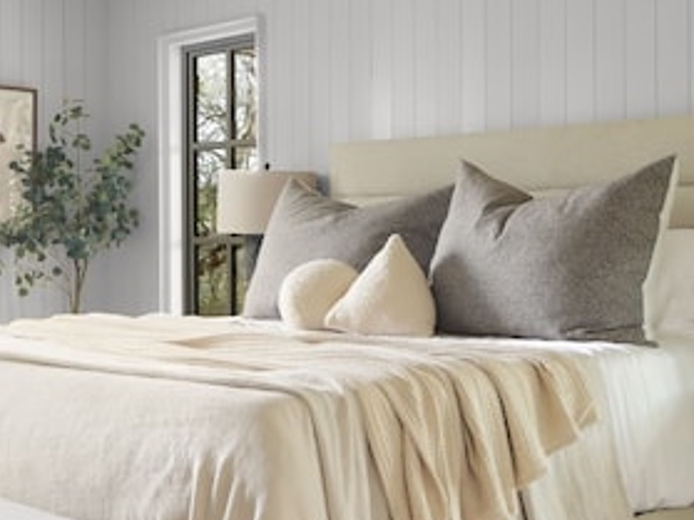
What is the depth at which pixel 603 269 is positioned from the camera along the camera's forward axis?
3.22 metres

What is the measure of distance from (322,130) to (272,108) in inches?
13.6

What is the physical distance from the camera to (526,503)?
260cm

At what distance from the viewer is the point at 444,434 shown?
7.94 feet

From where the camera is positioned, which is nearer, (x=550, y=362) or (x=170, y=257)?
(x=550, y=362)

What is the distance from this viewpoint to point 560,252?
3272 mm

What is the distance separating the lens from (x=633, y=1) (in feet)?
13.4

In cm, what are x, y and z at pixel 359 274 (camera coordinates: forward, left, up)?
(384, -4, -5)

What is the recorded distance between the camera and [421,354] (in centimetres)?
274

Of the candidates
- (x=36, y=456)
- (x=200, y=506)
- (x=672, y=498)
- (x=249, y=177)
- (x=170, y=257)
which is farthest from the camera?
(x=170, y=257)

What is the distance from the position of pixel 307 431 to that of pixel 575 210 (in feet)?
4.78

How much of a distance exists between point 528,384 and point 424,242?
131cm

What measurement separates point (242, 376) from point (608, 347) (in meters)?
1.13

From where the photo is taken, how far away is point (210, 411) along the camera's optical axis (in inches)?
88.0

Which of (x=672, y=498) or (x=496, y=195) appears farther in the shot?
(x=496, y=195)

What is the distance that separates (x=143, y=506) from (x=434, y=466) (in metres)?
0.58

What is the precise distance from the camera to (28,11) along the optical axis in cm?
611

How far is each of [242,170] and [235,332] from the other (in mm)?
2195

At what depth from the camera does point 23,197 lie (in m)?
6.04

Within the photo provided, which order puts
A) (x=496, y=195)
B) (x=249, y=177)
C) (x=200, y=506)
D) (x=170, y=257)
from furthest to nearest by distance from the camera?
(x=170, y=257) → (x=249, y=177) → (x=496, y=195) → (x=200, y=506)

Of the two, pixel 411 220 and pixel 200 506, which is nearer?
pixel 200 506

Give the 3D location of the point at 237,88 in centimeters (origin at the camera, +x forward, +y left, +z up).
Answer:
(578, 54, 85)

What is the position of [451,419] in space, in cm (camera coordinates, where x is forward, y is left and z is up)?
(246, -22, -34)
